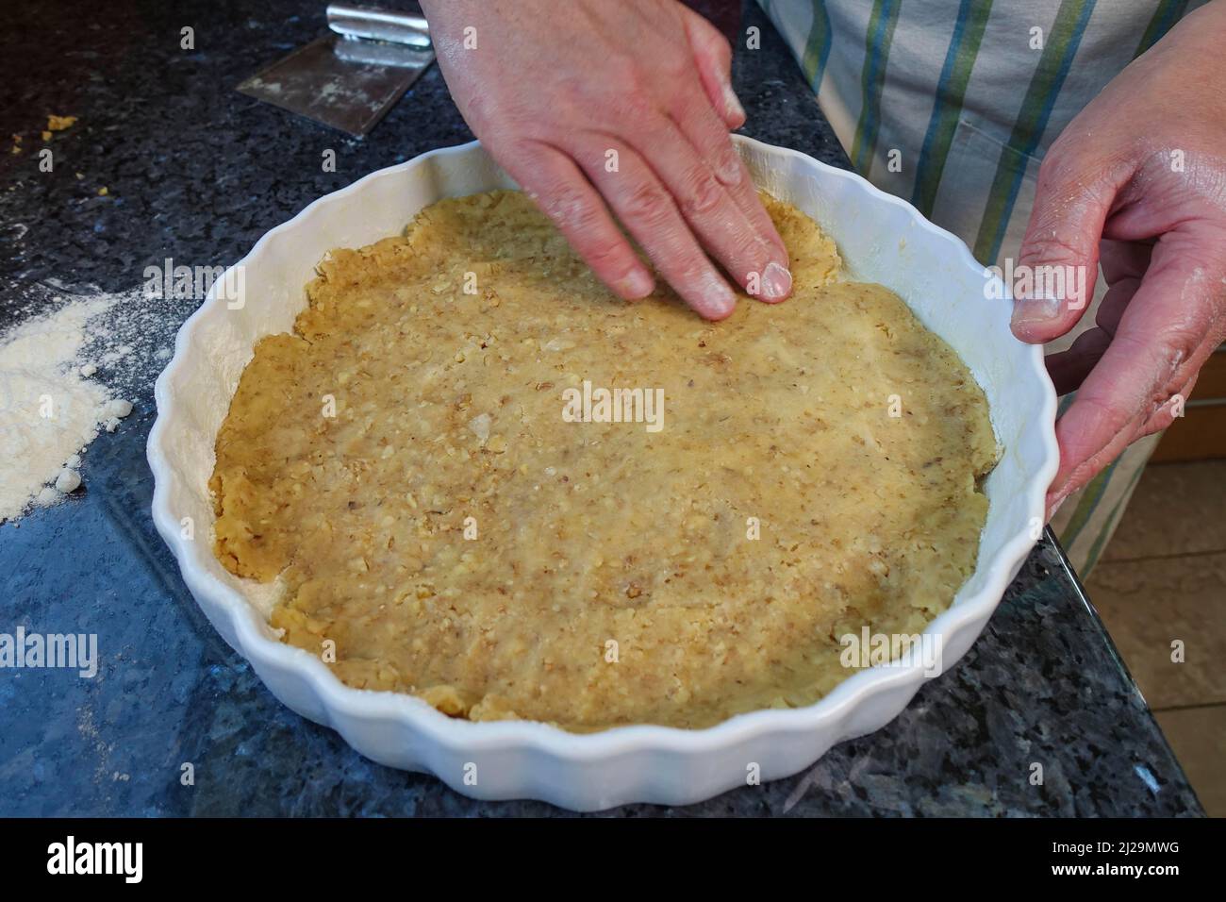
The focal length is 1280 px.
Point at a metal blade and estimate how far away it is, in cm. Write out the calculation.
Pixel: (341, 81)
Edges: (240, 91), (432, 61)
Size in pixels = sqrt((432 - 240)^2 + (91 - 61)^2) = 194 px
Physical size: about 9.7 cm
Depth = focal length * physical size / size in pixels = 1280 * 9.7 / 194 = 64.0 cm
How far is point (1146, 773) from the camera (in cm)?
38.7
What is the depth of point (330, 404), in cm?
45.4
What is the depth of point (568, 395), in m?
0.446
